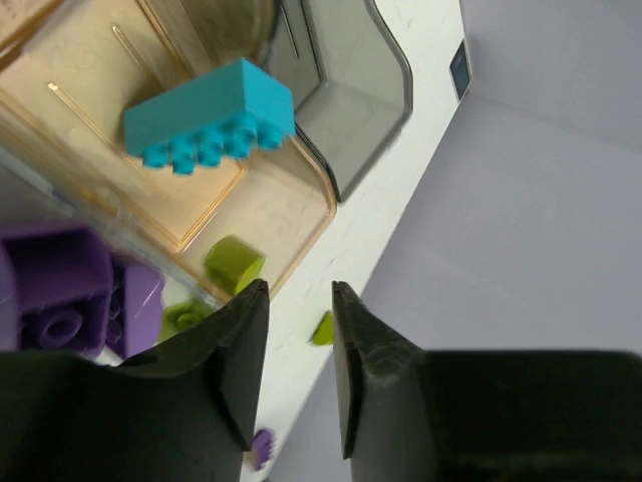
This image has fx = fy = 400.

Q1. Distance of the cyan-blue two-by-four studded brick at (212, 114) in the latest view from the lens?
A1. 5.6 inches

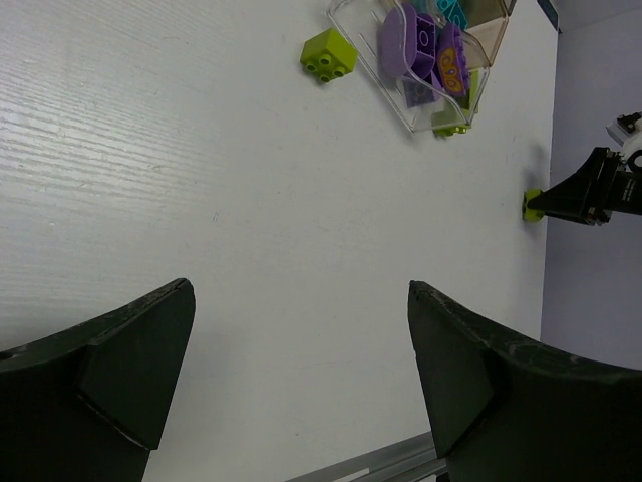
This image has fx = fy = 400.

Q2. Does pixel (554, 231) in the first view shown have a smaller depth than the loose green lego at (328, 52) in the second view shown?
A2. no

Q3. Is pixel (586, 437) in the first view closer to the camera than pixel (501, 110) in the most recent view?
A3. yes

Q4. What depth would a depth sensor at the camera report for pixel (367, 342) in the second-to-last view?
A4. 3.4 inches

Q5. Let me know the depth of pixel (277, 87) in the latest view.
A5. 12.0 inches

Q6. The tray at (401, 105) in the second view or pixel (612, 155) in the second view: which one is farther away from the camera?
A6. pixel (612, 155) in the second view

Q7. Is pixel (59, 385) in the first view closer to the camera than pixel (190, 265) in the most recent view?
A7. yes

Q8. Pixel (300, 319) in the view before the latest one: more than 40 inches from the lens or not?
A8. no

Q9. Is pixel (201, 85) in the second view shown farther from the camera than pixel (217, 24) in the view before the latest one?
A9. yes

